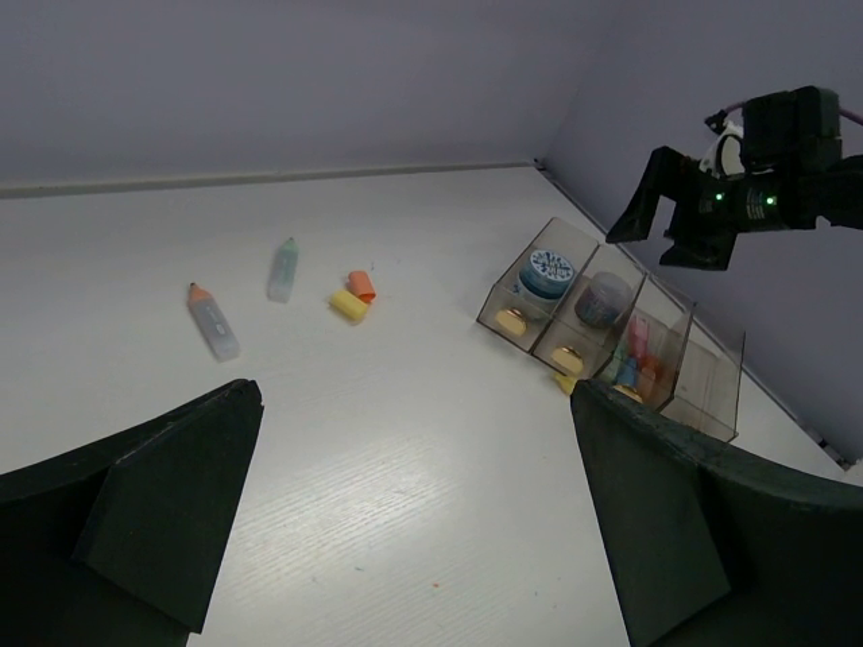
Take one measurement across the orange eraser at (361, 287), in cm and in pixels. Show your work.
Actual size ~ 4.4 cm
Edge pixels: (353, 271), (369, 303)
Apparent size = sqrt((369 - 353)**2 + (303 - 271)**2) = 36 px
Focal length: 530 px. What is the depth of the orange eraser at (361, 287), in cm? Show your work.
Depth = focal length * actual size / apparent size = 530 * 4.4 / 36 = 64.8 cm
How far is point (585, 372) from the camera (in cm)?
61.9
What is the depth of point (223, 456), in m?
0.126
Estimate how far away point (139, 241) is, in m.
0.580
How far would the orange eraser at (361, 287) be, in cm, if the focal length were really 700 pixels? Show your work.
Depth = focal length * actual size / apparent size = 700 * 4.4 / 36 = 85.6 cm
